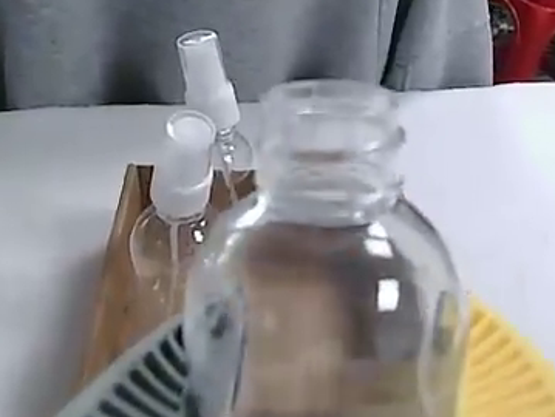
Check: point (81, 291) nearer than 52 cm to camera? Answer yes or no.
yes
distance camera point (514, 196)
47.2 cm
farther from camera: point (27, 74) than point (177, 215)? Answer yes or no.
yes
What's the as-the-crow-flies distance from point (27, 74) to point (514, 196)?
34.4 cm
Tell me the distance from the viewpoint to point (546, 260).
42.9 cm
